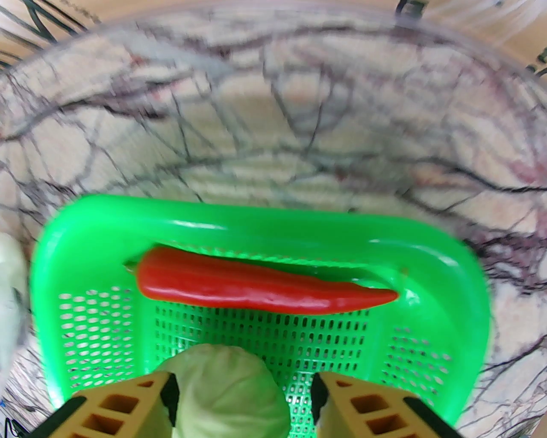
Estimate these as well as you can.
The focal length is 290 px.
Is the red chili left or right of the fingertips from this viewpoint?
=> Left.
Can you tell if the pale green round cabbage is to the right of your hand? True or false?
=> False.
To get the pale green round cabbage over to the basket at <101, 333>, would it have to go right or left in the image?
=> Left.
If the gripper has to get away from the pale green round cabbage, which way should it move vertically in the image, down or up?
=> Up.
